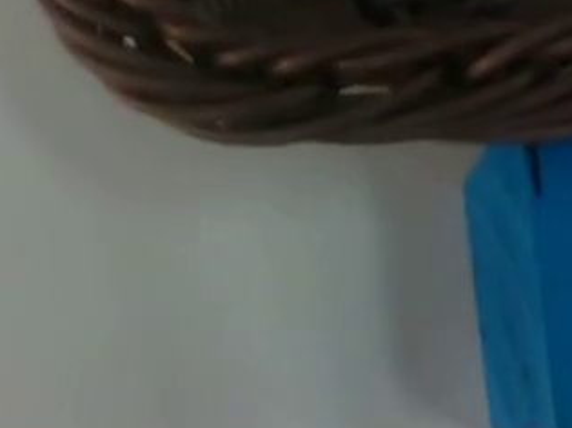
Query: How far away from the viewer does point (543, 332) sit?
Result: I'd estimate 15.8 cm.
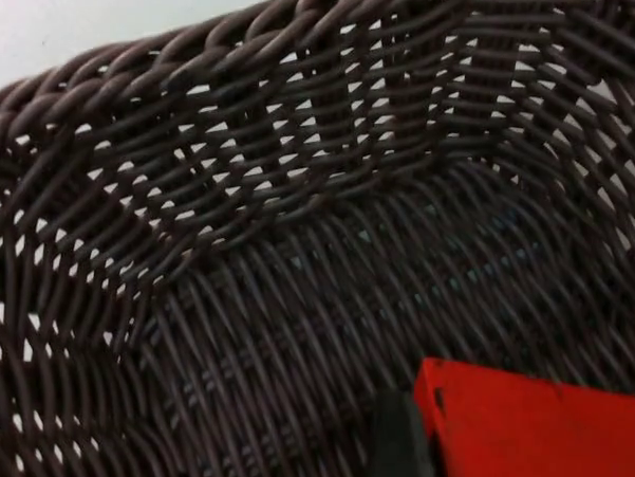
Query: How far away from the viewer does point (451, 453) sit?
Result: I'd estimate 10.5 cm.
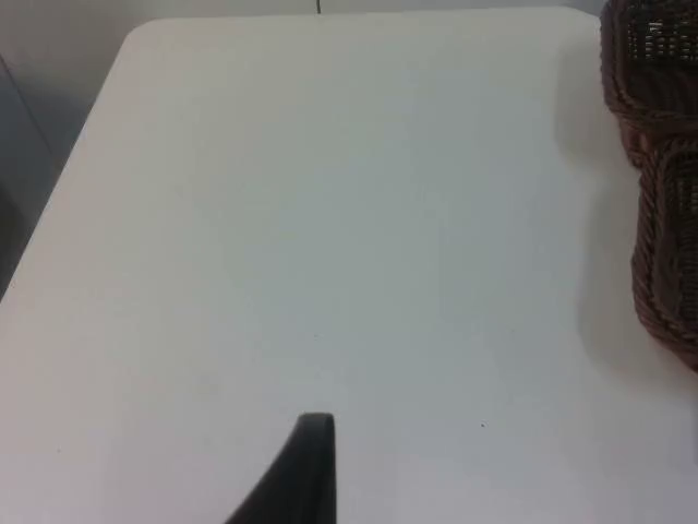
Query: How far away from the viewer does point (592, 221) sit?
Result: I'd estimate 52.8 cm.
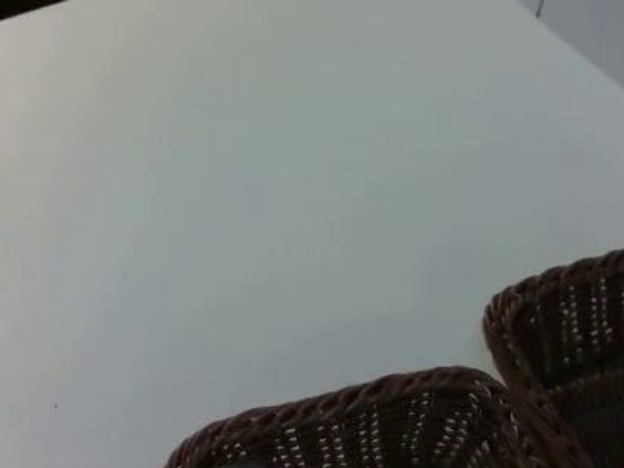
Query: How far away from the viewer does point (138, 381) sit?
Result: I'd estimate 56.2 cm.
